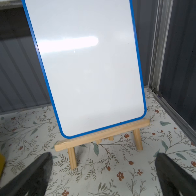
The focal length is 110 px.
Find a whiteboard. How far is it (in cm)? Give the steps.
Pixel: (88, 68)
Endpoints: (42, 70), (137, 44)
Size in pixels = sqrt((137 - 42)**2 + (70 - 44)**2) = 98 px
Actual size ~ 20.8 cm
Depth = focal length * actual size / size in pixels = 110 * 20.8 / 98 = 23.3 cm
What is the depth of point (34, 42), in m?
0.215
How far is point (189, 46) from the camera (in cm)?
33.3
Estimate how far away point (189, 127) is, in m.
0.368
